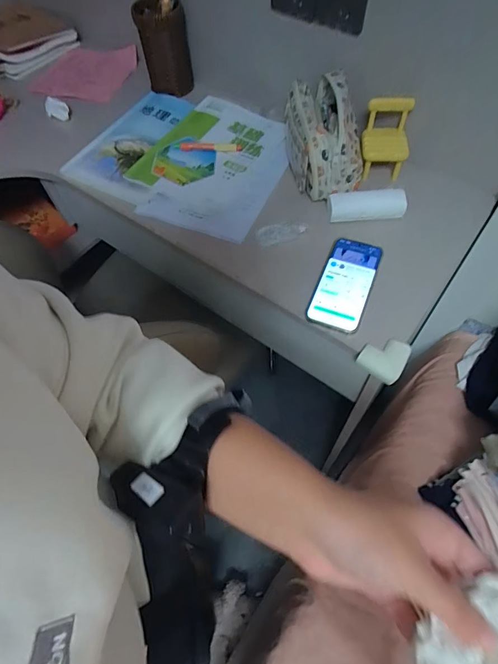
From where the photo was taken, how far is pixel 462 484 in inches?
26.55

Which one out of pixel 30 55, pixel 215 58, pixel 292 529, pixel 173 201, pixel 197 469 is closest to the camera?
pixel 292 529

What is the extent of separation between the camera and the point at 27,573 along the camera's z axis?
0.146 m

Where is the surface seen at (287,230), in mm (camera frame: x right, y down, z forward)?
(64, -166, 653)

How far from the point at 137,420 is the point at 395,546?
182 mm

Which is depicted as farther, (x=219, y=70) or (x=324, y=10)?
(x=219, y=70)

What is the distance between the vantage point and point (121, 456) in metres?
0.289

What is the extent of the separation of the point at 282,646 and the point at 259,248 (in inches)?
25.55

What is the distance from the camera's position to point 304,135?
24.48 inches

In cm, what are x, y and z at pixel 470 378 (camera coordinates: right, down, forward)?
(45.8, 9.6, 82.0)

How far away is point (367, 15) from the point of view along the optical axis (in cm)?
63.4

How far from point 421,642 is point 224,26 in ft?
2.994

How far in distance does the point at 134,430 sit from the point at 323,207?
1.752ft

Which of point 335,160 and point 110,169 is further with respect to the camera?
point 110,169

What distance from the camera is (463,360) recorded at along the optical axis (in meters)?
0.841

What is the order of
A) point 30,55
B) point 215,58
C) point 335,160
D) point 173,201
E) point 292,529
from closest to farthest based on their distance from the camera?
point 292,529 → point 335,160 → point 173,201 → point 215,58 → point 30,55

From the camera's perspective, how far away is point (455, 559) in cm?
24.3

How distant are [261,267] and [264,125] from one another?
35.0 cm

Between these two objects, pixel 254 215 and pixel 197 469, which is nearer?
pixel 197 469

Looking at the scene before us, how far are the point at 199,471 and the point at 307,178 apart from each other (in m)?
0.537

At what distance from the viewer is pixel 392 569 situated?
226mm

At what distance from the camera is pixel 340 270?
606mm

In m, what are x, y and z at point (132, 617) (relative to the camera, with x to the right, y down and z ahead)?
(-0.090, 0.220, 0.306)
